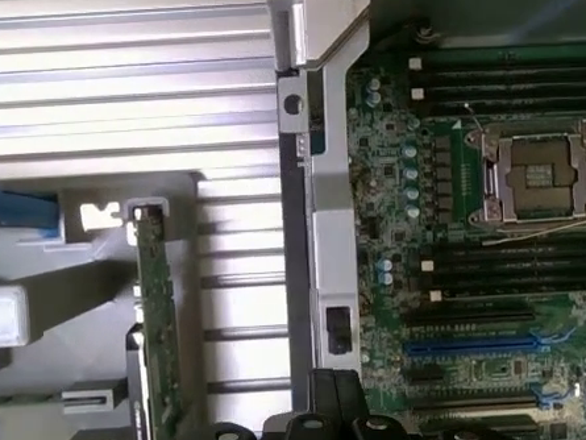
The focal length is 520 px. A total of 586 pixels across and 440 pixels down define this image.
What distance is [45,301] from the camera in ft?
0.86

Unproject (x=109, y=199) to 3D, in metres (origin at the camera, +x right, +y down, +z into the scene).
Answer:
(-0.132, -0.015, 0.376)

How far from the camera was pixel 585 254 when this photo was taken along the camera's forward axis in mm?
359

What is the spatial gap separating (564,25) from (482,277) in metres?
0.17

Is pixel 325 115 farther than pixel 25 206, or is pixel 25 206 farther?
pixel 25 206

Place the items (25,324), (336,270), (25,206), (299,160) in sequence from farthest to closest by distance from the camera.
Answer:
1. (299,160)
2. (25,206)
3. (25,324)
4. (336,270)

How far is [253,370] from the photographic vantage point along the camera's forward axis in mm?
383

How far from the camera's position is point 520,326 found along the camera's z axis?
1.189 feet

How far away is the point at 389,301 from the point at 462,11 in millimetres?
189

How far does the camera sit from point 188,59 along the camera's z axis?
15.06 inches

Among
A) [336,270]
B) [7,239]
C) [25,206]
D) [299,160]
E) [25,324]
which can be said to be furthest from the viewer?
[7,239]

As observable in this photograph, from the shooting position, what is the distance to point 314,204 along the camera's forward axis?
215 mm

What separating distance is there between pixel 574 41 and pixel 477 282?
0.587 ft

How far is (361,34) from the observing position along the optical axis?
226mm

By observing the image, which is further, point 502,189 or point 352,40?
point 502,189

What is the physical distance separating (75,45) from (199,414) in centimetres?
28.5

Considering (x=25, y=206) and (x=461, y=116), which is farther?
(x=461, y=116)

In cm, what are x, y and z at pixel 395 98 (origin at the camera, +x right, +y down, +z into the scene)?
(7.1, -8.4, 36.0)

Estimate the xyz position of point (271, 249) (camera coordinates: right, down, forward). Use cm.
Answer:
(-1.5, 2.2, 38.2)

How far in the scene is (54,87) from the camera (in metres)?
0.38

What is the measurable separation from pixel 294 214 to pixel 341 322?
15.8 cm

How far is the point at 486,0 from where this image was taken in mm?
275

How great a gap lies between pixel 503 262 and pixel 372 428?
0.914 feet
